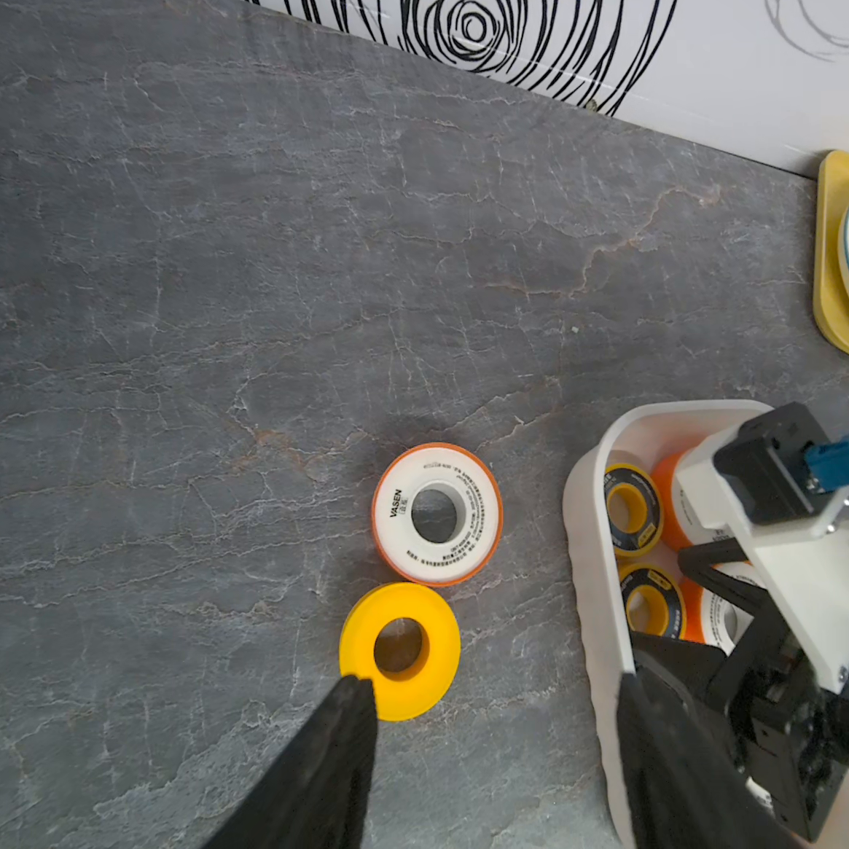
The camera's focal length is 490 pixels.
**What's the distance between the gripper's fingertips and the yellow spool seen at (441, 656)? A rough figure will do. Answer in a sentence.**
The fingertips are 161 mm from the yellow spool seen at (441, 656).

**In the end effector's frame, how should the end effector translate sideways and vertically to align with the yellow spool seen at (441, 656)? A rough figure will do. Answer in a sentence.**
To center the yellow spool seen at (441, 656) on the tool axis, the gripper moves 27 mm to the left and 120 mm down.

